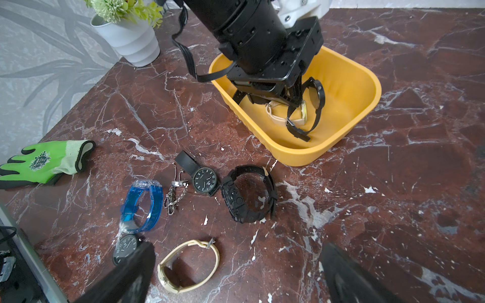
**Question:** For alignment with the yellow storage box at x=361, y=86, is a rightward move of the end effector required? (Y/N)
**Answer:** Y

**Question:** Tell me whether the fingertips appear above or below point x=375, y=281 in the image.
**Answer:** above

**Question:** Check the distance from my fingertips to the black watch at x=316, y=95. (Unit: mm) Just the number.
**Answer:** 223

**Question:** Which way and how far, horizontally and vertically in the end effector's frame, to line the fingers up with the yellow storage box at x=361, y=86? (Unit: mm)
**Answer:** right 170; up 59

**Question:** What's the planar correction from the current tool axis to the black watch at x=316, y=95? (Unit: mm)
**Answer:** right 110; up 48

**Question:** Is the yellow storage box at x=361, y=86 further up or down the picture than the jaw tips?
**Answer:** up

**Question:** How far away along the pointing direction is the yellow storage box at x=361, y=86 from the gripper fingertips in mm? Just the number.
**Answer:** 186

